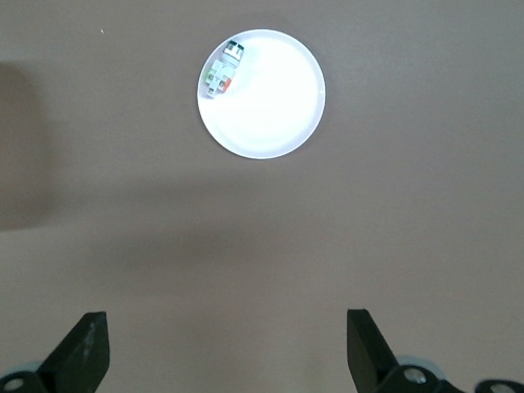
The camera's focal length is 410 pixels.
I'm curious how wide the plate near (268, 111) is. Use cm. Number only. 18.4
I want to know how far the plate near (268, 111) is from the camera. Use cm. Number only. 60.2
